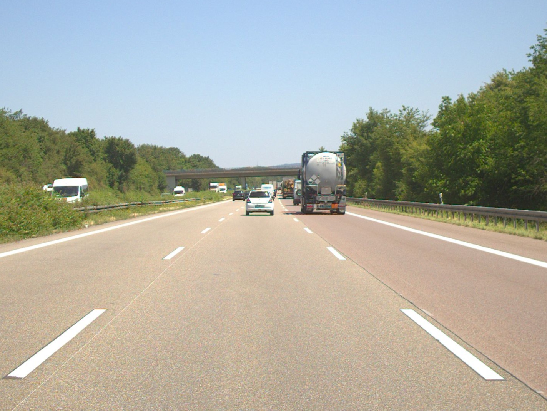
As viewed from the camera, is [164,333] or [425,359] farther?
[164,333]

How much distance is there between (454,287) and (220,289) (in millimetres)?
3618

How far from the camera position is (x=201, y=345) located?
12805 mm

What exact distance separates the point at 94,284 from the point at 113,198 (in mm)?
47085

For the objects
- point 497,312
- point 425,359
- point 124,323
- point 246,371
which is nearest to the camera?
point 246,371

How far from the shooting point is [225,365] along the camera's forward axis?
447 inches

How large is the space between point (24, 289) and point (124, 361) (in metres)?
8.55

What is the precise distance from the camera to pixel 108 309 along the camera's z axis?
1650cm

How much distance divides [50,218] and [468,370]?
113ft

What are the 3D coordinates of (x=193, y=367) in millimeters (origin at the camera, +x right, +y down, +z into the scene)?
(-680, 1376, 11282)

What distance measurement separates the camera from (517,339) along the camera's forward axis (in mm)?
13470

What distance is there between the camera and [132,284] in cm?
2064

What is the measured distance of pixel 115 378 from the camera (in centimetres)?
1052

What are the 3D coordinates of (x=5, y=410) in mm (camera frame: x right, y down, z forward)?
(-1831, 1386, 8990)

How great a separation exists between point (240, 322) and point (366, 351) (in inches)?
109

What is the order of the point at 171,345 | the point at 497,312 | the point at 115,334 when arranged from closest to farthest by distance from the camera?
1. the point at 171,345
2. the point at 115,334
3. the point at 497,312

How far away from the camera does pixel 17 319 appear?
15.2 meters

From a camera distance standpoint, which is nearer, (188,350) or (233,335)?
(188,350)

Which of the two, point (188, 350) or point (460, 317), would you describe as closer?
point (188, 350)

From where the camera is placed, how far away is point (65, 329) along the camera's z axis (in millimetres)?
14058

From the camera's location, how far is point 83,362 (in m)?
11.5

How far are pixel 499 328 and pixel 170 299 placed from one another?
5287 millimetres

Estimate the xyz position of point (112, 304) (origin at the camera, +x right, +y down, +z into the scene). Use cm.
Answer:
(-210, 127, 1714)
